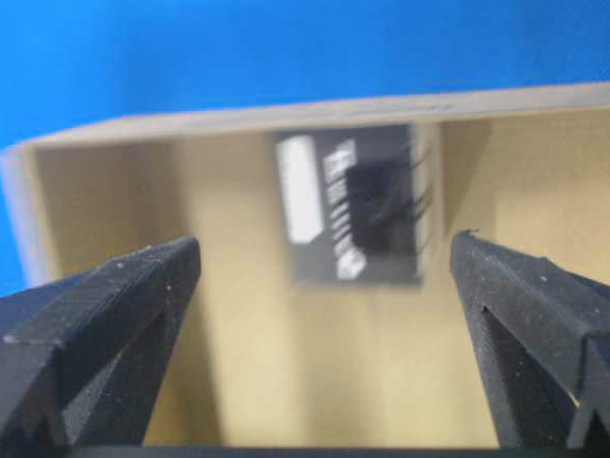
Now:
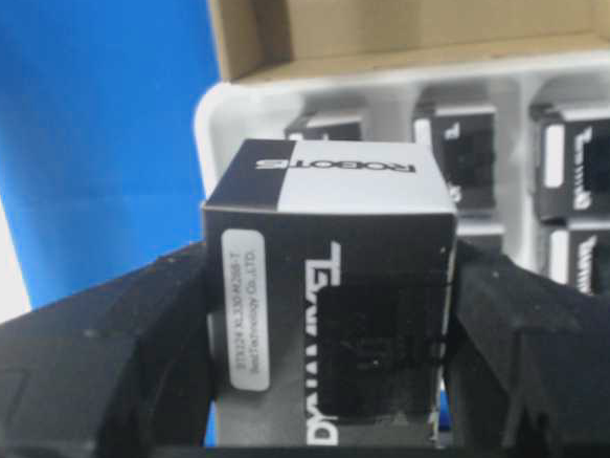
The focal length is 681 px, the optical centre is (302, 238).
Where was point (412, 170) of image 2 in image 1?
moved
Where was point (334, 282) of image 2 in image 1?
out of view
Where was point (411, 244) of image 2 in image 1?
moved
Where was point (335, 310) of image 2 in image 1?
moved
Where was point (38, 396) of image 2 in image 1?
on the gripper
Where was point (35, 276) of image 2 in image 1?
out of view
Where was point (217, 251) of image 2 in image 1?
moved
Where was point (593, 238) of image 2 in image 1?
out of view
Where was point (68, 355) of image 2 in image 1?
on the gripper
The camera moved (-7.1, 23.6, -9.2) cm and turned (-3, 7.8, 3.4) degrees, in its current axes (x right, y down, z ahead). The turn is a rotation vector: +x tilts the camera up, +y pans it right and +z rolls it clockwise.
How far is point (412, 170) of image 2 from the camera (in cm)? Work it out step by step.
Match in image 1: it moved, so can't triangulate
Depth by eye ≈ 14.0 cm
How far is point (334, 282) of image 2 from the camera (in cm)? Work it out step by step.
Match in image 1: out of view, so can't triangulate
Depth by eye ≈ 12.2 cm
